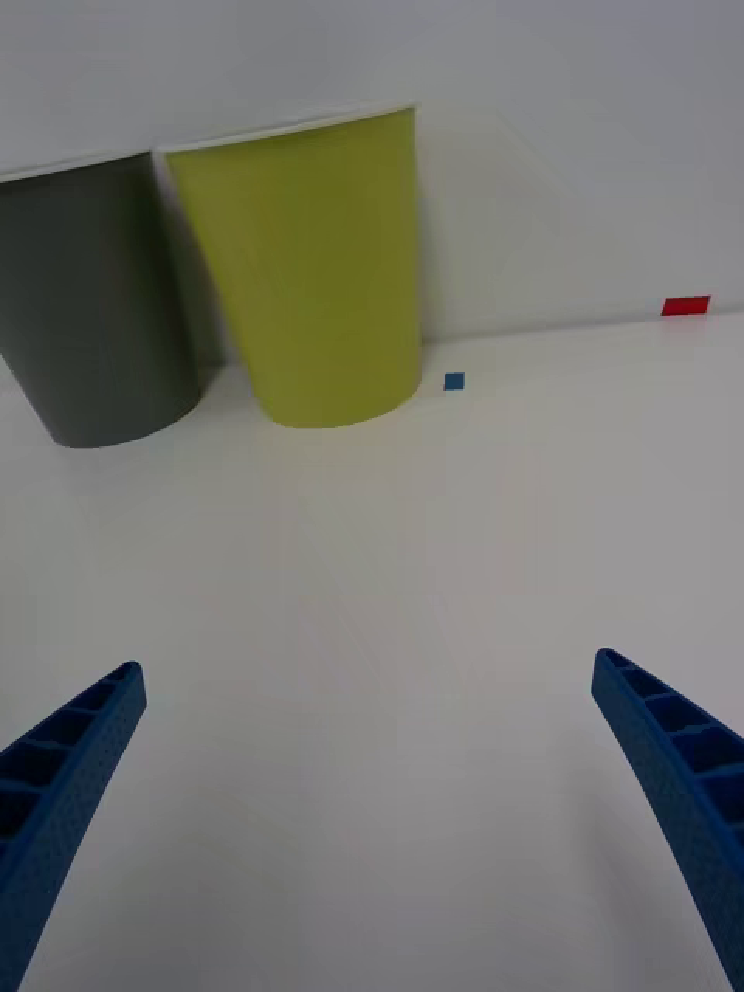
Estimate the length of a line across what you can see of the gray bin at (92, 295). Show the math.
Actual size: about 22.9 cm
Edge pixels: (57, 170), (116, 442)
Apparent size = sqrt((116 - 57)^2 + (442 - 170)^2) = 278 px
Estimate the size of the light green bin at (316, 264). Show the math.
Actual size: about 22.8 cm
Edge pixels: (288, 130), (348, 424)
Apparent size = sqrt((348 - 288)^2 + (424 - 130)^2) = 300 px
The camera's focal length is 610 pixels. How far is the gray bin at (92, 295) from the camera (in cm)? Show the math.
Depth = focal length * actual size / apparent size = 610 * 22.9 / 278 = 50.2 cm
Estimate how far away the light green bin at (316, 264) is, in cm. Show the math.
Depth = focal length * actual size / apparent size = 610 * 22.8 / 300 = 46.4 cm
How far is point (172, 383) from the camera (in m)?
0.579
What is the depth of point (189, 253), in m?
0.627
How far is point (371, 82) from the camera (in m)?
0.522
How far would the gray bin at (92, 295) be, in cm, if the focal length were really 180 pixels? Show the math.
Depth = focal length * actual size / apparent size = 180 * 22.9 / 278 = 14.8 cm
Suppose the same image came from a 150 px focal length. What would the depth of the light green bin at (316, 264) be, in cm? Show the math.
Depth = focal length * actual size / apparent size = 150 * 22.8 / 300 = 11.4 cm
